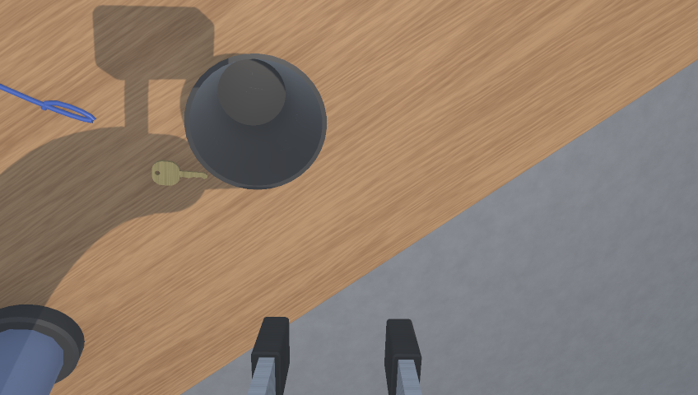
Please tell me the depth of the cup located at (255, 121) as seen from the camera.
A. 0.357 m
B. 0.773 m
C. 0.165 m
A.
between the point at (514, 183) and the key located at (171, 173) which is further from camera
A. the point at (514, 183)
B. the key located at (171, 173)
A.
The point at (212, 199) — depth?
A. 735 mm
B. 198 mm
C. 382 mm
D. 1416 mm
C.
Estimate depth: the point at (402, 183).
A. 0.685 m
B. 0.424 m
B.
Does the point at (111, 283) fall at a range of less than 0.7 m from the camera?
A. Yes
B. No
A.
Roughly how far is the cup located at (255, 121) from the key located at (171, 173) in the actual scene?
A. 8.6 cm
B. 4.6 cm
A.
